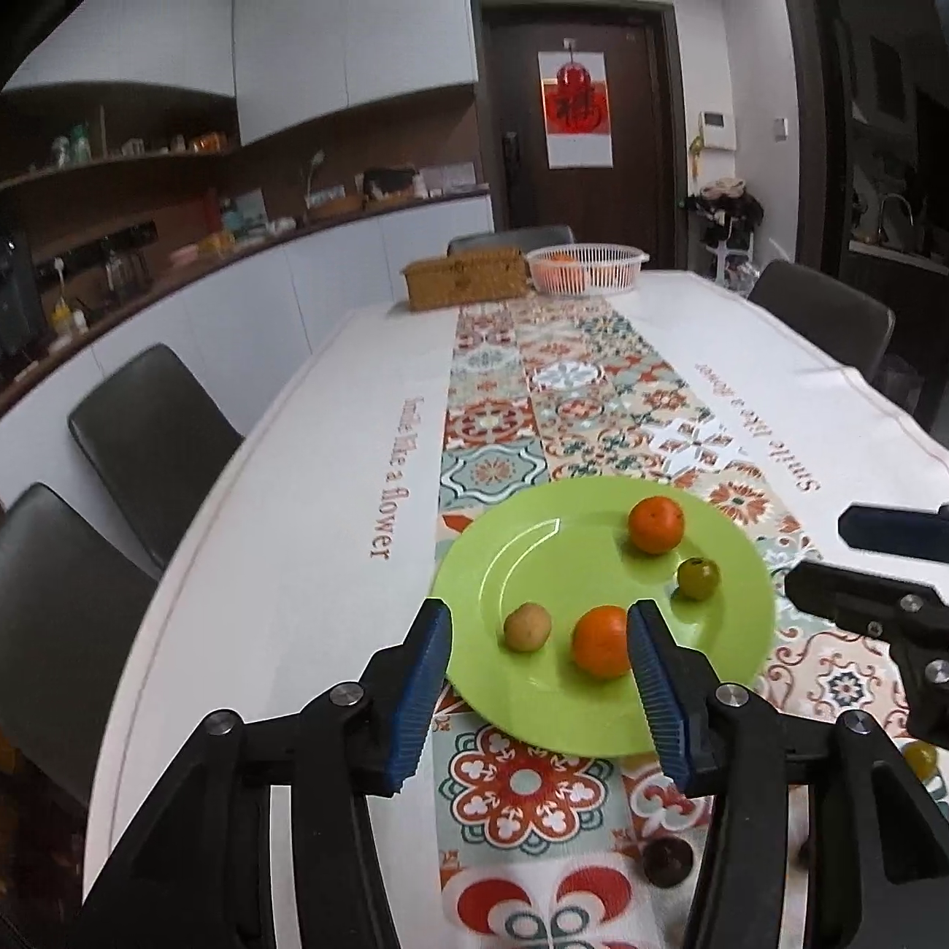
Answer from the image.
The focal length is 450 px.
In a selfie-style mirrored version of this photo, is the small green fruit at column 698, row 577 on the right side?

No

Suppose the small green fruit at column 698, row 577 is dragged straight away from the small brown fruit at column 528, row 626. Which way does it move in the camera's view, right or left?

Right

